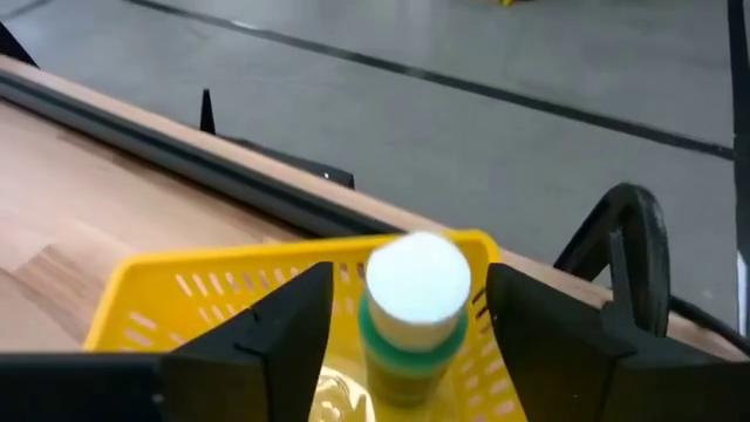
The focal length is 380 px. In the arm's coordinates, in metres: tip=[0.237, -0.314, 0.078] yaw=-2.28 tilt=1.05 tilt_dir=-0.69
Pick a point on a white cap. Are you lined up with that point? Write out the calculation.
White cap: at (413, 307)
Where the gripper would land, going straight down: (412, 278)
Error right in the picture ≈ -0.001 m
Error up in the picture ≈ -0.014 m
Picture right, in the arm's axes = (cos(yaw), sin(yaw)) = (cos(-2.28), sin(-2.28)) = (-0.651, -0.759)
Picture up, in the arm's axes = (-sin(yaw), cos(yaw)) = (0.759, -0.651)
Move = error right × picture right + error up × picture up = -0.001 × (-0.651, -0.759) + (-0.014) × (0.759, -0.651) = (-0.010, 0.010) m
New position = tip + move = (0.237, -0.314) + (-0.010, 0.010) = (0.227, -0.304) m
Distance to move = √((-0.010)² + 0.010²) = 0.014 m
Lined up (within 0.02 m)? 0.014 < 0.02, so yes
